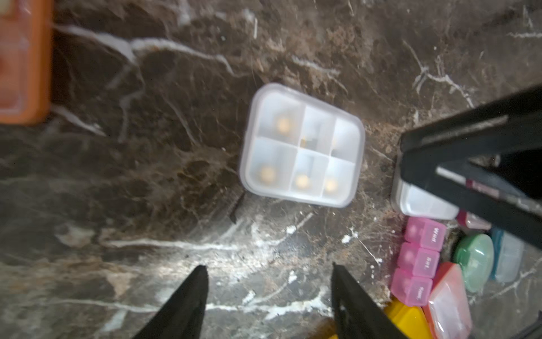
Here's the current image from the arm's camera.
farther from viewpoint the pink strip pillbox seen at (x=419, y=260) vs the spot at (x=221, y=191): pink strip pillbox seen at (x=419, y=260)
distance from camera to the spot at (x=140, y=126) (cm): 11.4
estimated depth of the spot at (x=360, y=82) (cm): 17.5
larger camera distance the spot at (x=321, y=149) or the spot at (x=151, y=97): spot at (x=321, y=149)
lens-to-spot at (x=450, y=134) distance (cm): 13.6
